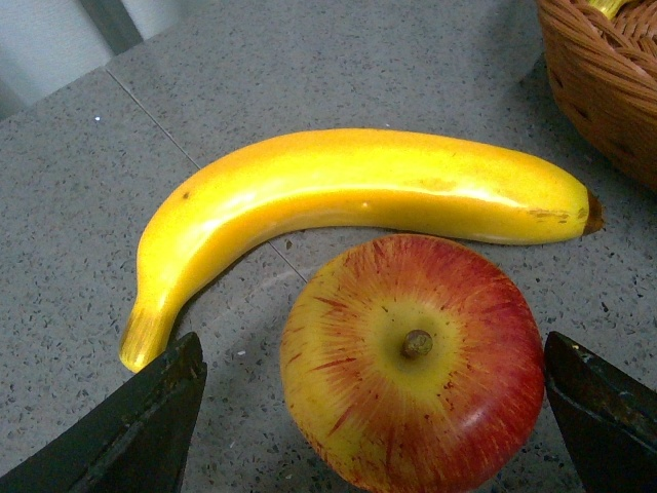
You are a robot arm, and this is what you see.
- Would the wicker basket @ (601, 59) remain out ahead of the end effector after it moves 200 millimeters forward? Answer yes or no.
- no
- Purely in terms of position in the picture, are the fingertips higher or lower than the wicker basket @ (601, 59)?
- lower
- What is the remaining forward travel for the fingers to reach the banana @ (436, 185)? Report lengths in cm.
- 6.8 centimeters
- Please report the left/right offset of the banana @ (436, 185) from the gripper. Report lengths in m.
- 0.032 meters right
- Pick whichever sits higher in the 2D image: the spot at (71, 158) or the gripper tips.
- the spot at (71, 158)
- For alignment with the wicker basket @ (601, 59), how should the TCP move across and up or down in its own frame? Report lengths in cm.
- 8.3 centimeters right / 5.7 centimeters up
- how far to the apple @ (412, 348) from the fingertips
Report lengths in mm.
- 16 millimeters
